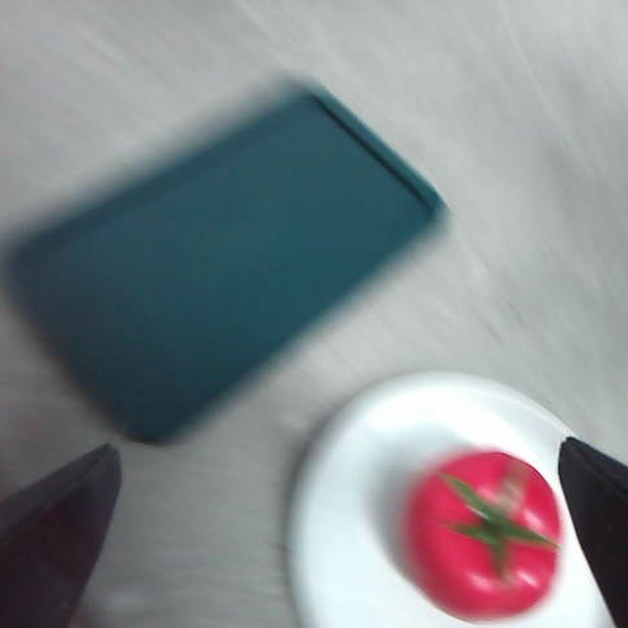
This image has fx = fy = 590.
How far is the tomato from me, looking through this camera?
Answer:
roughly 27.9 cm
How far is the tomato laterally from where the fingertips are?
Answer:
6.4 cm right
My hand camera: how far up or down to the tomato from my aim?
Answer:
12.0 cm down
